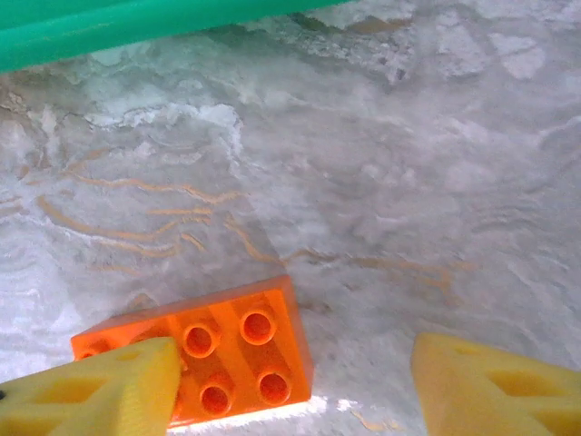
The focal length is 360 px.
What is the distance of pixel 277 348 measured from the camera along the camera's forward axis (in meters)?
0.092

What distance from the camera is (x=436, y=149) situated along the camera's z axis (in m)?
0.107

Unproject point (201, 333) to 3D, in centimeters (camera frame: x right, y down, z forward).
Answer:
(-2.4, 3.1, 9.4)

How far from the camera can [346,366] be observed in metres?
0.111

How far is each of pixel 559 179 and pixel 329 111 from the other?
71 millimetres

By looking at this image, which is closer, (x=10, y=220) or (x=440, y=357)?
(x=440, y=357)

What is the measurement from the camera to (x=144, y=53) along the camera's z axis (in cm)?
11.6

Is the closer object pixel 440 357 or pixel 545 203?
pixel 440 357

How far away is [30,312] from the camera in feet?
0.402

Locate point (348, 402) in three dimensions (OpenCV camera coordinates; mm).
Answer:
(18, 58, 111)

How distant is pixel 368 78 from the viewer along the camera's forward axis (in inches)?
4.27

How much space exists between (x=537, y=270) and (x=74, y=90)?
0.520 ft

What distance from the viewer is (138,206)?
0.385ft

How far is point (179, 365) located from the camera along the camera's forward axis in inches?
3.74

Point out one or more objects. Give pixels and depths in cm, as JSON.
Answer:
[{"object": "red-orange brick", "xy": [226, 359], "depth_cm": 9.3}]

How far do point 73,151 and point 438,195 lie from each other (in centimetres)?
12.0

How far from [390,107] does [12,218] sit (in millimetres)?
133
